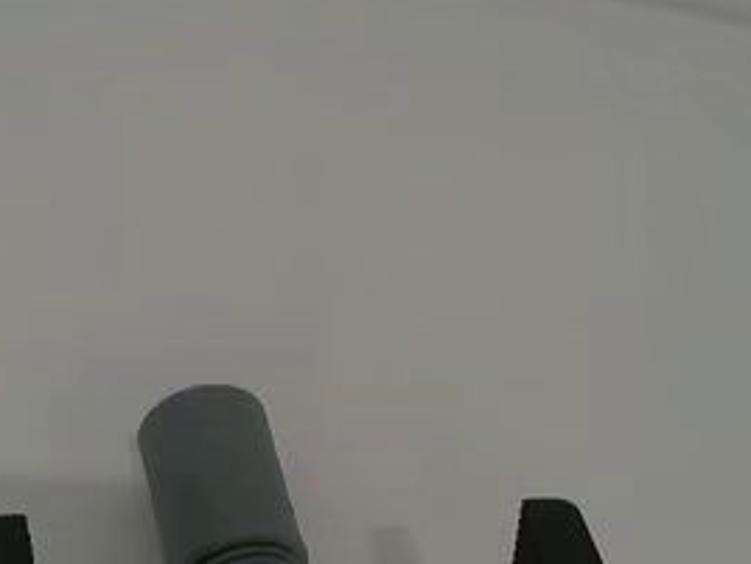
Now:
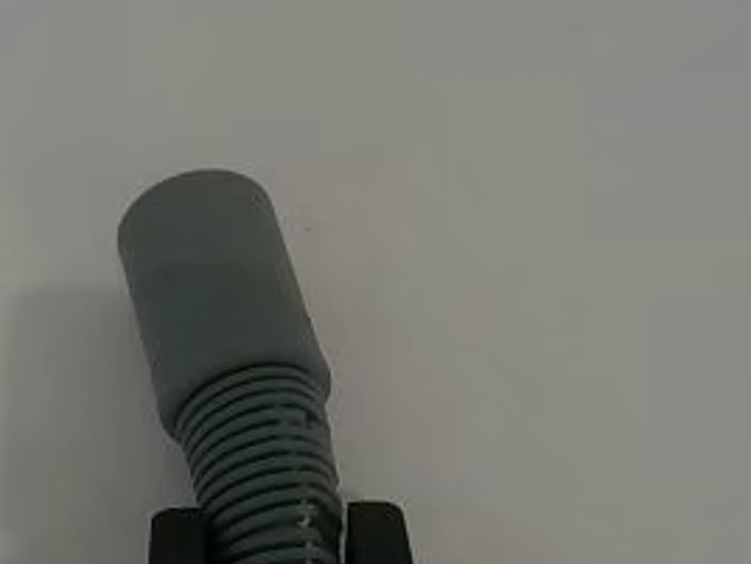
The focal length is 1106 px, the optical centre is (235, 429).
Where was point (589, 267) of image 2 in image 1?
[457, 506]
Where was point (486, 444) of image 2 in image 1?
out of view
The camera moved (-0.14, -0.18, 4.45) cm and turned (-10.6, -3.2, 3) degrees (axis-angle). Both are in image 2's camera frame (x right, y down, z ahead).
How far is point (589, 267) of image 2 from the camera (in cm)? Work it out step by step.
Match in image 1: (457, 506)
Lens distortion: small
With the camera's turn undone = (457, 506) rotated by (10.6, 3.2, -3) degrees = (522, 287)
Disparity in x = 522 - 589 = -67 px
Pixels from centre = 522 - 235 = 287 px
Depth = (focal length * move right - pixels from centre * move ahead) / disparity = (1106 * (-0.14) - 287 * 4.45) / (-67) = (-154.84 - 1277.15) / (-67) = -1431.99 / (-67) = 21.4 cm
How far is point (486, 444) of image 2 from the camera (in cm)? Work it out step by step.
Match in image 1: out of view, so can't triangulate
Depth by eye ≈ 19.6 cm
